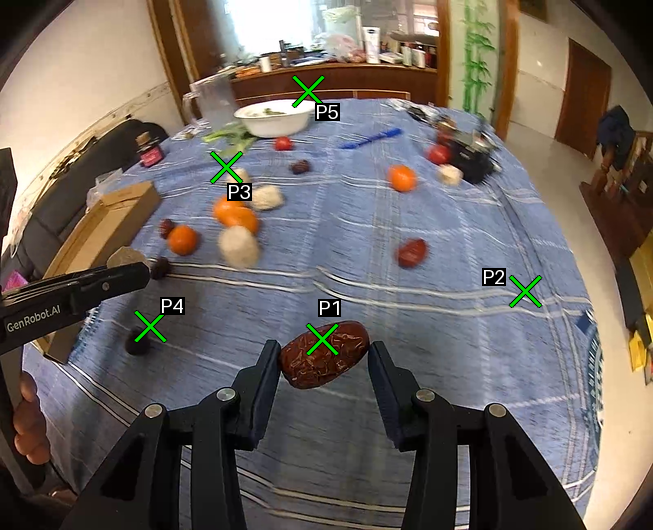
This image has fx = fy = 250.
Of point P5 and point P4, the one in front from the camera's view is point P4.
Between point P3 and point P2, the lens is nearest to point P2.
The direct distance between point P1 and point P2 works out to 0.18 m.
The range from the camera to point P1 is 0.11 m.
